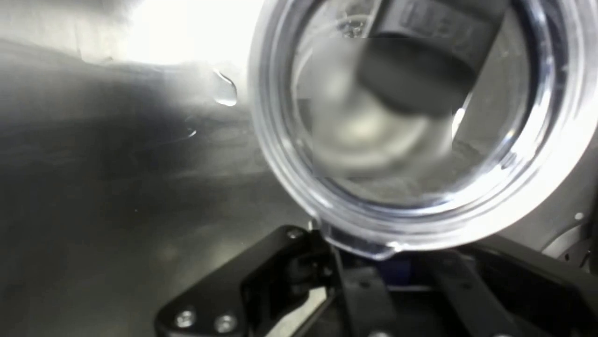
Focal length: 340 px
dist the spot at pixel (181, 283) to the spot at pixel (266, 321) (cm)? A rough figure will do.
~12 cm

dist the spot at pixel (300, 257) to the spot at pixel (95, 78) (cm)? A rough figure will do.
~15 cm

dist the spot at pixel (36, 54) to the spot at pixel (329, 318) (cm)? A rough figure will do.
~19 cm

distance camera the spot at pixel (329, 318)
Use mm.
~85 mm

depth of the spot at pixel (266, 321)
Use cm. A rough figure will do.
~10 cm

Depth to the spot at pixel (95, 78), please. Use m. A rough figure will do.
~0.18 m

